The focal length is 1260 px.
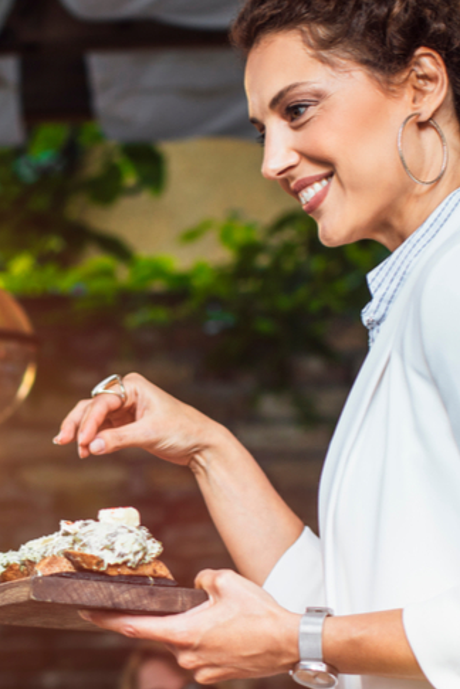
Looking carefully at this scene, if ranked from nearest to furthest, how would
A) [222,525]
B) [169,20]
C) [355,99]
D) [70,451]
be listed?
[355,99], [222,525], [169,20], [70,451]

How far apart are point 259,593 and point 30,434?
245 centimetres

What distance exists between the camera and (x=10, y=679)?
328 cm

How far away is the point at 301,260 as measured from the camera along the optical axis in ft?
12.0

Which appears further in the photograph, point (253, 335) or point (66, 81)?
point (253, 335)

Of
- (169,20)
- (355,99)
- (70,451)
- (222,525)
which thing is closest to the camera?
(355,99)

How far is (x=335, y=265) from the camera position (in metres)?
3.61

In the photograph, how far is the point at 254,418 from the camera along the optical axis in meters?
3.46

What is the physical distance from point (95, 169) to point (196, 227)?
370 millimetres

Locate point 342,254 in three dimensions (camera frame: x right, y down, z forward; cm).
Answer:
(32, -25, 361)

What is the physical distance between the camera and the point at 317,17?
3.83 ft

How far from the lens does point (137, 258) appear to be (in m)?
3.91

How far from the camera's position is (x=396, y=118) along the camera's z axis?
1.16m

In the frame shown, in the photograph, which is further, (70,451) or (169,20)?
(70,451)

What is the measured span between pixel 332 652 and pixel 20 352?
4.43 feet

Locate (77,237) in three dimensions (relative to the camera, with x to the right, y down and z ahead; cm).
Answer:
(-48, -33, 396)

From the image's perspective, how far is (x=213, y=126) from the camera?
295cm

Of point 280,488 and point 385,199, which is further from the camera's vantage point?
point 280,488

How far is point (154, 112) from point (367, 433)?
1.97 meters

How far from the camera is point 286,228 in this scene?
378 centimetres

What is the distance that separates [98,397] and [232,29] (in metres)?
0.40

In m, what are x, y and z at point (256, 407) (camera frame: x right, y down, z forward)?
(0.07, 0.17, 3.46)

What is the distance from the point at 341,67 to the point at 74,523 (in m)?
0.49
